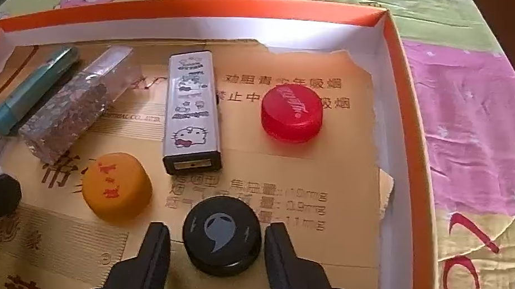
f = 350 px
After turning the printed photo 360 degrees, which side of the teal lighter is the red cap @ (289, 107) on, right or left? right
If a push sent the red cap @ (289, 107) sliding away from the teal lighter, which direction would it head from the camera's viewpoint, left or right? right
